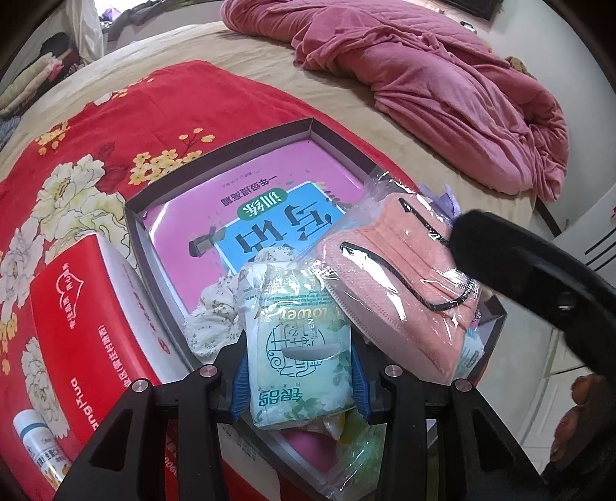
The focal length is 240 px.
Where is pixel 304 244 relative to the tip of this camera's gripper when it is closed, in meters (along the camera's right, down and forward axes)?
(0.001, -0.051, 0.069)

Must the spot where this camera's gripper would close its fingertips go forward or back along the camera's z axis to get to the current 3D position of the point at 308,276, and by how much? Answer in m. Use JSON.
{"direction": "back", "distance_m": 0.025}

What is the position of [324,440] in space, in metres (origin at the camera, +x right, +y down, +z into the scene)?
(0.015, 0.127, 0.137)

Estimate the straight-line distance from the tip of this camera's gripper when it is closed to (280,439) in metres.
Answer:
0.09

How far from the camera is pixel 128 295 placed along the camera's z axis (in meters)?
0.10

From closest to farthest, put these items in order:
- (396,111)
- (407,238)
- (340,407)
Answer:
1. (340,407)
2. (407,238)
3. (396,111)

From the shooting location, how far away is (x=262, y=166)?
230 millimetres

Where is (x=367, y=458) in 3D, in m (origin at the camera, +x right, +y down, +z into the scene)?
(0.037, 0.115, 0.102)

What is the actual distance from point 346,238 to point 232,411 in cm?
8.8

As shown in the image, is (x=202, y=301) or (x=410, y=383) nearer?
(x=410, y=383)

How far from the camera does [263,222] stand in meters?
0.20

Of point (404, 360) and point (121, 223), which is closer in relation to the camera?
point (404, 360)

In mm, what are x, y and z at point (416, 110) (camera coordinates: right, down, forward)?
(174, -237, 282)

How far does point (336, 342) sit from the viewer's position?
9.8 cm

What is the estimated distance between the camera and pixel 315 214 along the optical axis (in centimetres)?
21.5

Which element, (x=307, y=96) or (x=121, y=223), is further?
(x=307, y=96)

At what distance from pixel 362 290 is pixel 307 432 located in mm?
118

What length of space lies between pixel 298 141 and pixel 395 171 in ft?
0.38

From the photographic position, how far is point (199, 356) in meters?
0.13

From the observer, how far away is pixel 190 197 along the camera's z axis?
20.2 centimetres

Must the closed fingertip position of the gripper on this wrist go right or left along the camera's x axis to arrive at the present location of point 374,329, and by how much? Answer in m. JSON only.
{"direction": "right", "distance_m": 0.029}

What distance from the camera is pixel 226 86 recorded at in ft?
1.03

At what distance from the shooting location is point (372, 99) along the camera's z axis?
1.192 feet

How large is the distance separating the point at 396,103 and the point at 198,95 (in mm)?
330

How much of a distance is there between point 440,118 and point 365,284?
33.6cm

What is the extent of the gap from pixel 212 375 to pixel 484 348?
0.22 metres

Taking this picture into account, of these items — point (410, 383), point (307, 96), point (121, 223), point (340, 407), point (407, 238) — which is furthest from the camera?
point (307, 96)
